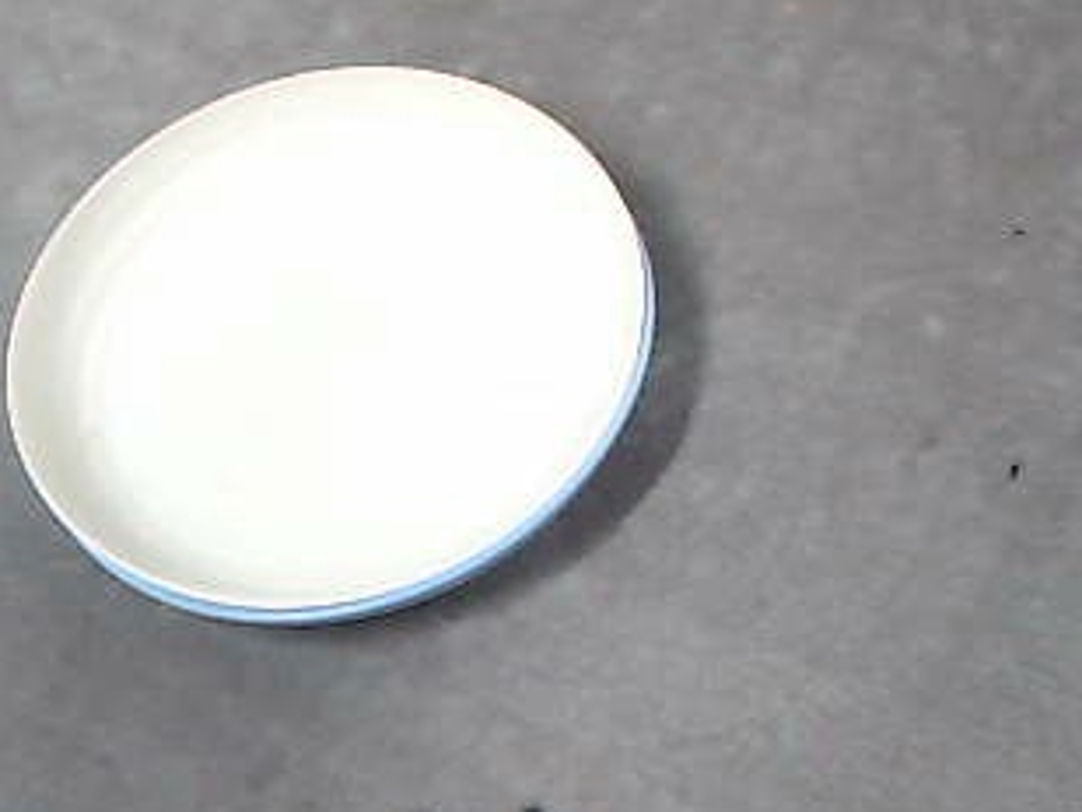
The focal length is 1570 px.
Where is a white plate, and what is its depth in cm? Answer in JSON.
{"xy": [327, 344], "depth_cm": 51.0}
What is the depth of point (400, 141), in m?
0.540
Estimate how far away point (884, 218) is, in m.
0.498
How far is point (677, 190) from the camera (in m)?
0.525
